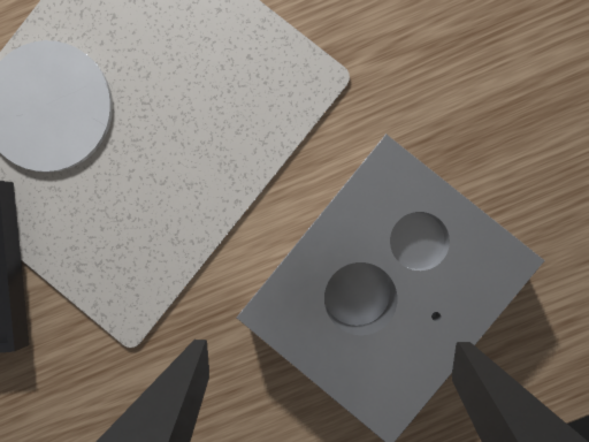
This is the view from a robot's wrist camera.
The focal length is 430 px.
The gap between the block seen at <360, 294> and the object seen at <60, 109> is 0.153 m.
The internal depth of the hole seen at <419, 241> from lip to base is 0.010 m.
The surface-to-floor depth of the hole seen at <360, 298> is 0.026 m.
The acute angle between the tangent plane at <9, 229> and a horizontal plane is 90°.
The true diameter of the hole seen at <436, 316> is 0.006 m.
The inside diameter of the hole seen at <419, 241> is 0.037 m.
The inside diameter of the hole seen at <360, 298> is 0.046 m.
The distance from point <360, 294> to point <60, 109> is 0.248 m.
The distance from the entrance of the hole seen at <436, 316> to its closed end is 0.010 m.
